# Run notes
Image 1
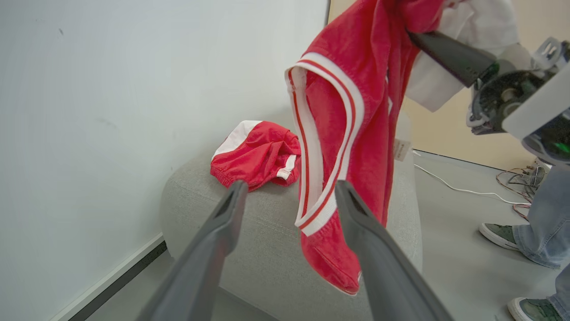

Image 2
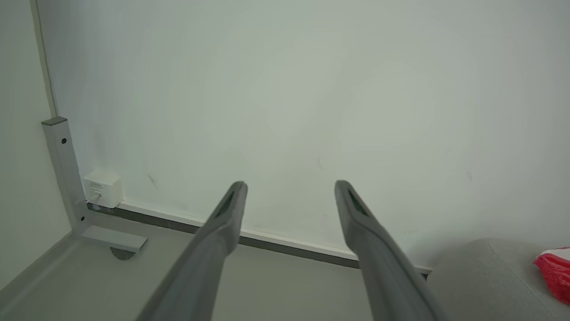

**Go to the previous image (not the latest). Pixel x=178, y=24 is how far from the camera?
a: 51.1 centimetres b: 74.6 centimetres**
a

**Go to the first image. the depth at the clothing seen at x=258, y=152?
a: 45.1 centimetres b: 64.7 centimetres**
a

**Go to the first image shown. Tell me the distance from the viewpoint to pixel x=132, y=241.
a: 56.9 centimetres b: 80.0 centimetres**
a

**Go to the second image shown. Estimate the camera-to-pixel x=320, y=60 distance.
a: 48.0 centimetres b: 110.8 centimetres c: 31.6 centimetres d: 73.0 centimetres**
a

